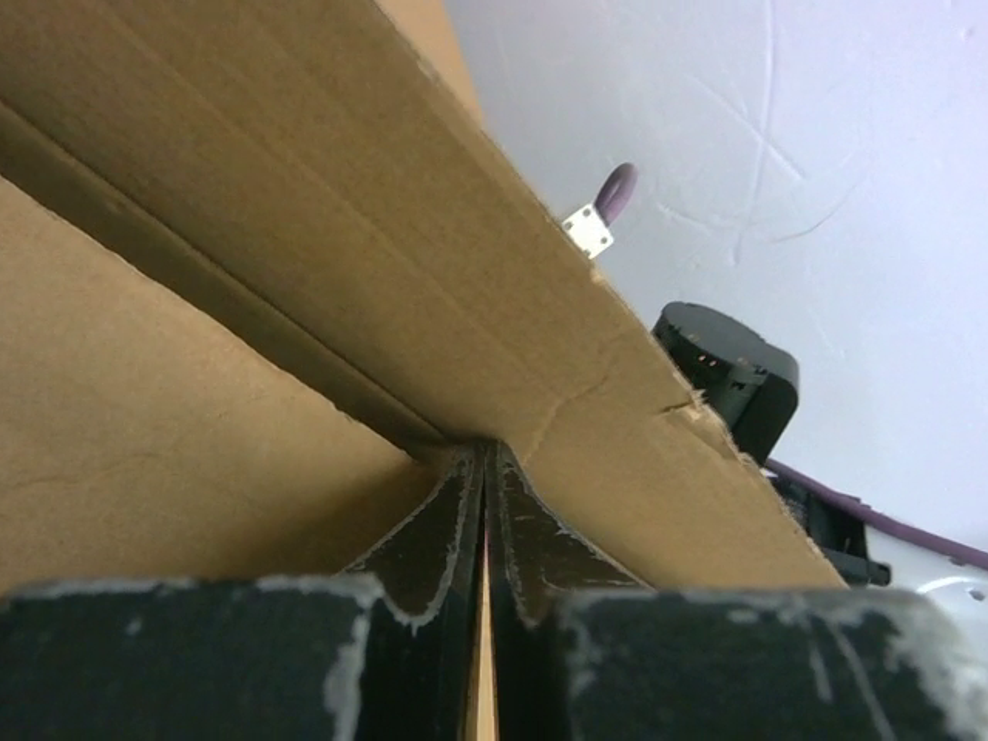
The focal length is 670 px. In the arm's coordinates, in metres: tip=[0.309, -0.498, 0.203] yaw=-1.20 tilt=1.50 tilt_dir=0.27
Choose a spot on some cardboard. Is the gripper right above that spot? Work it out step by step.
Cardboard: at (74, 436)
Spot straight below the gripper: (483, 455)
Offset right in the picture ≈ -0.075 m
Offset up in the picture ≈ -0.019 m, ignoring height (the point only appears above the landing spot because of the viewpoint)
Picture right, in the arm's axes = (cos(yaw), sin(yaw)) = (cos(-1.20), sin(-1.20)) = (0.362, -0.932)
Picture up, in the arm's axes = (-sin(yaw), cos(yaw)) = (0.932, 0.362)
Move = offset right · picture right + offset up · picture up = -0.075 · (0.362, -0.932) + (-0.019) · (0.932, 0.362) = (-0.045, 0.063) m
New position = tip + move = (0.309, -0.498) + (-0.045, 0.063) = (0.264, -0.435) m
Distance to move = √((-0.045)² + 0.063²) = 0.077 m
Lined up (within 0.02 m)? 0.077 ≥ 0.02, so no
